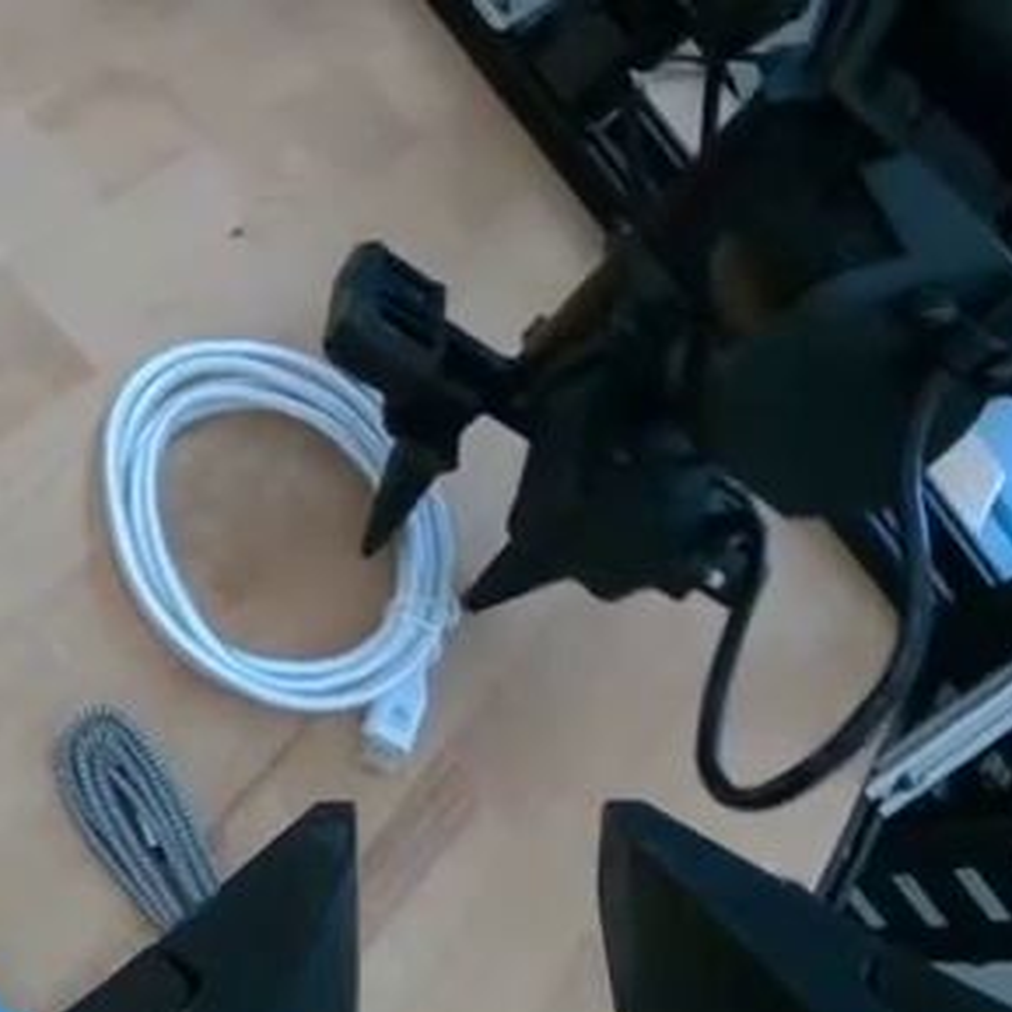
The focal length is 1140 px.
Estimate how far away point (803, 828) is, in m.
0.531
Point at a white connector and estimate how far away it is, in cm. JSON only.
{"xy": [397, 712], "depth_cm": 41.8}
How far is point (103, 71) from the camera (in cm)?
43.9
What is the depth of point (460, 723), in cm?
44.3
